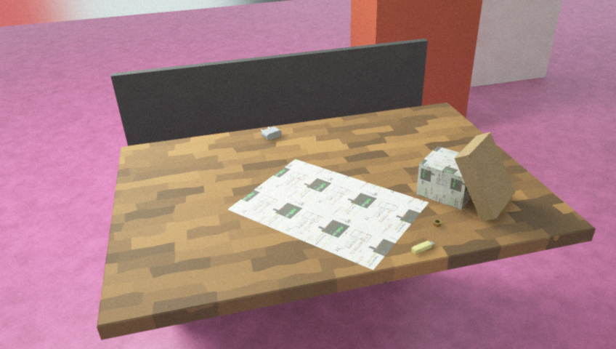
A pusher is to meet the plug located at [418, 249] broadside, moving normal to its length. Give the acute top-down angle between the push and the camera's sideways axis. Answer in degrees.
64 deg.

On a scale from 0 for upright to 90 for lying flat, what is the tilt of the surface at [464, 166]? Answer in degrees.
0 deg.

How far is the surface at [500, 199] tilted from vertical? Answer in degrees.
31 deg.

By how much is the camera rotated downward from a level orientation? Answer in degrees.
32 deg.

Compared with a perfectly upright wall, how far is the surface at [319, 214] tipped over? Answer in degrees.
90 deg.

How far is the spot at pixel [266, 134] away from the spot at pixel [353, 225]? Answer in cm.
36.3 cm.

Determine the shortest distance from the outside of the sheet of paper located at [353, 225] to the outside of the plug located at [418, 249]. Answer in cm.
3.0 cm.

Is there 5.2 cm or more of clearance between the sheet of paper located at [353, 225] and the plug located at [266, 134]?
Yes.

